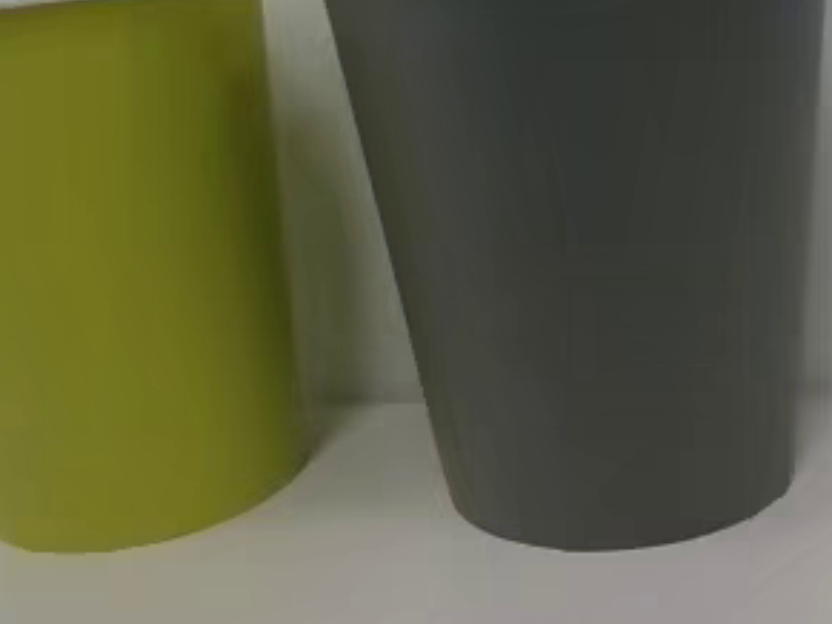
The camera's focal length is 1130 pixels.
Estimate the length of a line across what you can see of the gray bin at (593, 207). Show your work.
Real span ≈ 15.9 cm
Edges: (393, 261), (807, 212)
Span in pixels = √((807 - 393)² + (261 - 212)²) = 417 px
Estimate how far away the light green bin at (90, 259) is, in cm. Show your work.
Real span ≈ 22.5 cm
Edges: (40, 6), (93, 547)
Span in pixels = √((93 - 40)² + (547 - 6)²) = 544 px
Depth = focal length × real span / span in pixels = 1130 × 22.5 / 544 = 46.7 cm
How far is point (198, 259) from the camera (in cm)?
47.3
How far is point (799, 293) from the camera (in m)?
0.440
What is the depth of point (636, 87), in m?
0.366
